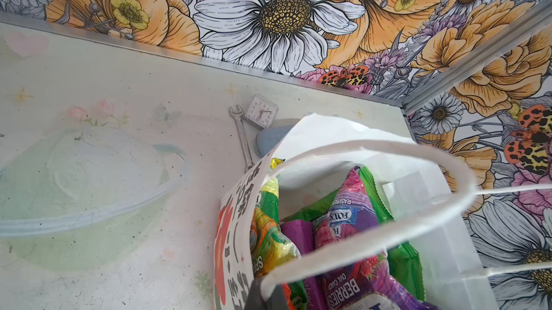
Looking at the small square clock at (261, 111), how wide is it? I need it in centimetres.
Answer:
~5.8 cm.
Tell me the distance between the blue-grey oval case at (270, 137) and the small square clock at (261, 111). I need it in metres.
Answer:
~0.063 m.
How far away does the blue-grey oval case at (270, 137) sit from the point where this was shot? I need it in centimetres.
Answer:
~44.7 cm.
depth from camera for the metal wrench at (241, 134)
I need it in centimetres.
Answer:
~45.9 cm.
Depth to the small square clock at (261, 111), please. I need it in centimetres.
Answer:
~47.5 cm.
